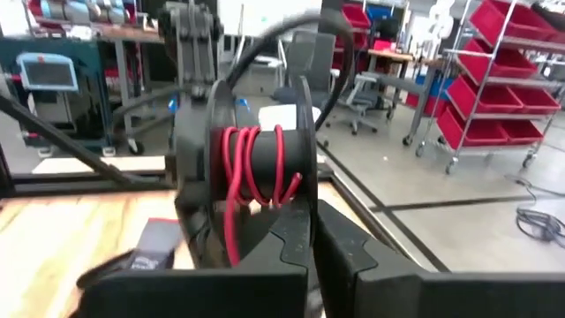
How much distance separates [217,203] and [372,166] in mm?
2809

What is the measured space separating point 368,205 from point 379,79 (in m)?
1.896

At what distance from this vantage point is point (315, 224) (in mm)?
89

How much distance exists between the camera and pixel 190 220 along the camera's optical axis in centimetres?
23.3

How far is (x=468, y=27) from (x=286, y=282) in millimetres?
3624

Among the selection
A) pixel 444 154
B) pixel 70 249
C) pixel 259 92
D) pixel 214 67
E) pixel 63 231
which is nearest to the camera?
pixel 214 67

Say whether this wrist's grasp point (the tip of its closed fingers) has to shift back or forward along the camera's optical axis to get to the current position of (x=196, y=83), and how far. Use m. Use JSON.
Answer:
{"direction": "forward", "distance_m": 0.209}

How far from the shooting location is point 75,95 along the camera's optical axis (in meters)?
2.152

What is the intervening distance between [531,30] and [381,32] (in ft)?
7.083

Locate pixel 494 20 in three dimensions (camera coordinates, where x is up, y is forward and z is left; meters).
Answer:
(1.176, 2.386, -1.771)

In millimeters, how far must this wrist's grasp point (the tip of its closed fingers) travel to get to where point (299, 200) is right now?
10

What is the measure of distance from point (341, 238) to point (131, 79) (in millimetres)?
2751

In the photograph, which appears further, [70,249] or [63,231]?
[63,231]

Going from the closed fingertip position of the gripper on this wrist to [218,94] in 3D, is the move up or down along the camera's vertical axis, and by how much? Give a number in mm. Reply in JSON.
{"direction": "up", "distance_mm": 47}

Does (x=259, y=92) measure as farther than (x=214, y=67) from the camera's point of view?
Yes

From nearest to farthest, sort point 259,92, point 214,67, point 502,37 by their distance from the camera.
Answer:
1. point 214,67
2. point 502,37
3. point 259,92

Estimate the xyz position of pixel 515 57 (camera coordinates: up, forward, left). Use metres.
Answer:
(0.949, 2.619, -2.131)

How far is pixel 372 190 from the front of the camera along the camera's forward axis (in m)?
2.360

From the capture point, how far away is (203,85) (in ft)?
1.057

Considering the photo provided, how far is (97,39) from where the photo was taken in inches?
79.80

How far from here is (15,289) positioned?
1.301ft

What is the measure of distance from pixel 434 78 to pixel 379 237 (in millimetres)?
3121

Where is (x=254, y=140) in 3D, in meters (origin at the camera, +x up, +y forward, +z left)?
(0.009, 0.125, 0.013)

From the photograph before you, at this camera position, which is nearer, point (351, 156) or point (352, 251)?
point (352, 251)

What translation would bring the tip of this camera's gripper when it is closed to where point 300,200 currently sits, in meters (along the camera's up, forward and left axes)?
(0.005, -0.007, 0.005)

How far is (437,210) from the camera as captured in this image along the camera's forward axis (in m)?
2.163

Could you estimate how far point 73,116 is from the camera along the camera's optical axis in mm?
2231
